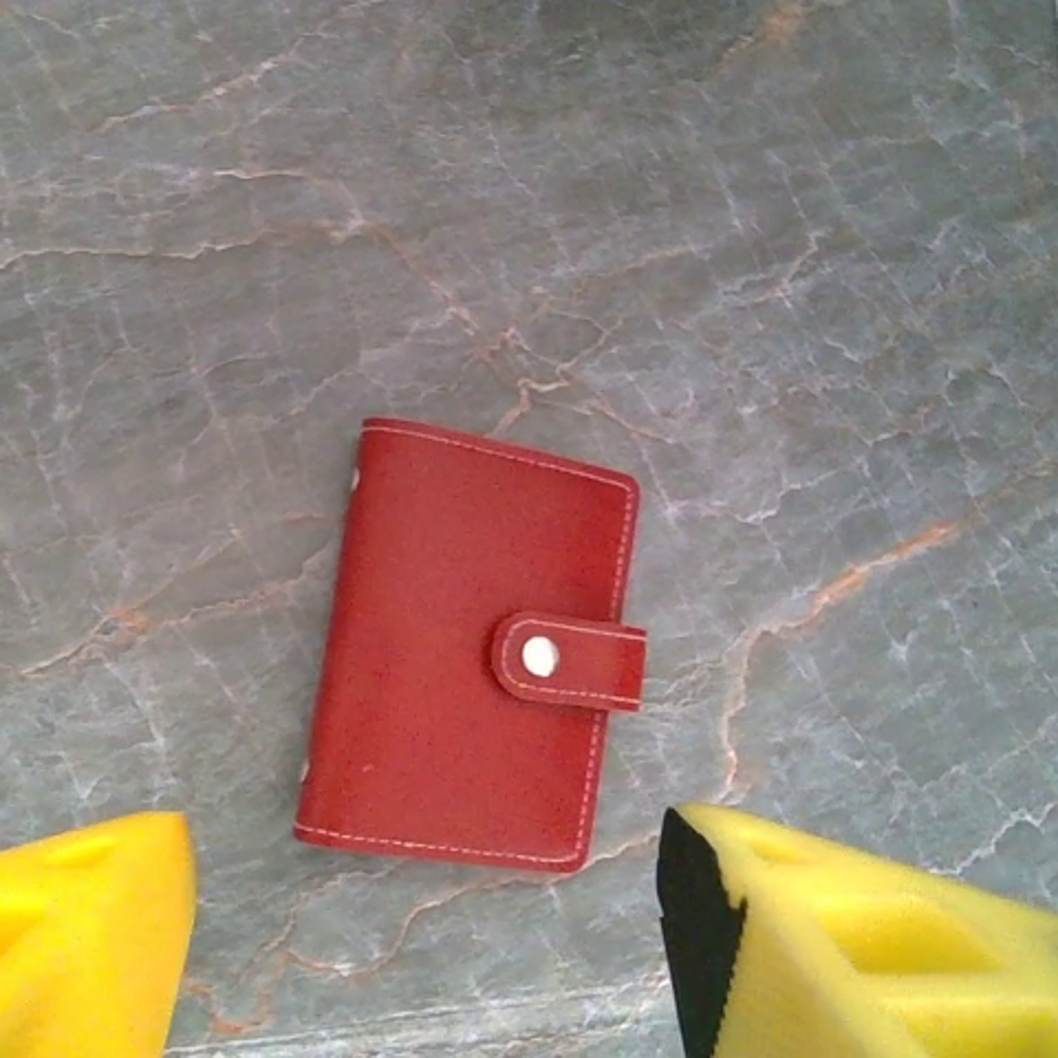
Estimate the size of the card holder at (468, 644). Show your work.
Real size ≈ 10.3 cm
Edge pixels: (451, 860), (518, 449)
Size in pixels = sqrt((518 - 451)^2 + (860 - 449)^2) = 416 px
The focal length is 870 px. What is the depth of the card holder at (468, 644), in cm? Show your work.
Depth = focal length * real size / size in pixels = 870 * 10.3 / 416 = 21.5 cm
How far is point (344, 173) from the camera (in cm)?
24.4
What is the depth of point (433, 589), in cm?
21.7
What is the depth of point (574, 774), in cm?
21.8
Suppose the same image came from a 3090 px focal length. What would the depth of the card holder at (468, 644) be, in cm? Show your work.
Depth = focal length * real size / size in pixels = 3090 * 10.3 / 416 = 76.5 cm
